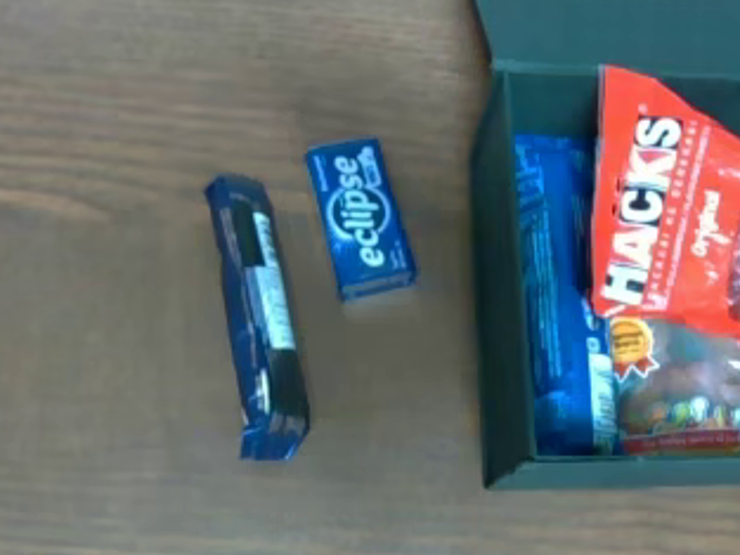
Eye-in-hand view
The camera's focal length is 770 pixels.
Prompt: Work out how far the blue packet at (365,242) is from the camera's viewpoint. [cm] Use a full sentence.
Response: The blue packet at (365,242) lies at roughly 37.5 cm from the camera.

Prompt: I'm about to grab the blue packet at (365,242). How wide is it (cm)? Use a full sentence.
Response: Measured across, the blue packet at (365,242) comes to 3.6 cm.

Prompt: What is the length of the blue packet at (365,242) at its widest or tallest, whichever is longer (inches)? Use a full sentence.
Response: The real-world length of the blue packet at (365,242) comes to approximately 3.2 in.

